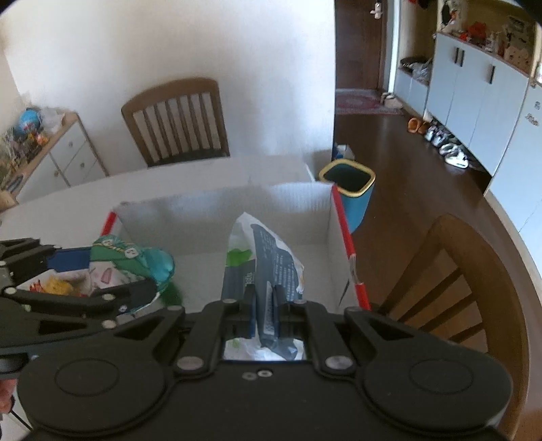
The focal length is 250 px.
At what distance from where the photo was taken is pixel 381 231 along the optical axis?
1.244m

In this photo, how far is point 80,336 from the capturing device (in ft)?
0.271

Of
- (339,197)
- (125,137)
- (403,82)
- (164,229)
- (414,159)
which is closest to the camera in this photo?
(339,197)

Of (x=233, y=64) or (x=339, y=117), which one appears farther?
(x=339, y=117)

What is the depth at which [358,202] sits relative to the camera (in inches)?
42.48

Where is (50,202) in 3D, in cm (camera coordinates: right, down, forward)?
(-60.3, -8.3, 51.0)

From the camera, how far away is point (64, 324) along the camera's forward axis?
84 millimetres

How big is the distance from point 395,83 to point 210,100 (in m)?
2.295

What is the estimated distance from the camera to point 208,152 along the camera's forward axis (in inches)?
43.42

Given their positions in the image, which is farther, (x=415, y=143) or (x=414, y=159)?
(x=415, y=143)

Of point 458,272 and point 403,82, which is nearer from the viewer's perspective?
point 458,272

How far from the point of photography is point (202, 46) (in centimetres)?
81.2

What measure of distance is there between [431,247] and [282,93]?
0.944 metres

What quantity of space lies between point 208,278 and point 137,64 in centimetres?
104.9

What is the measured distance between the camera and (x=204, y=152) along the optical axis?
110.5 centimetres

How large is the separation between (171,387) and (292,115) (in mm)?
1235

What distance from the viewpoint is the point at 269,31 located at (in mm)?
788

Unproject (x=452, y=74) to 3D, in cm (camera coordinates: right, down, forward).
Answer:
(144.0, -121.2, 124.7)

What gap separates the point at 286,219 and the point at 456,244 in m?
0.290

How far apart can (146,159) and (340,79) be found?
227.0cm

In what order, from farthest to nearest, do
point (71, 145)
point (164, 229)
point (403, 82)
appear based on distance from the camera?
point (403, 82), point (71, 145), point (164, 229)

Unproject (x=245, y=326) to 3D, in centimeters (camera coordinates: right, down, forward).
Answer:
(-0.8, 3.8, 9.6)

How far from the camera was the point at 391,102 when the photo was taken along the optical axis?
2108mm
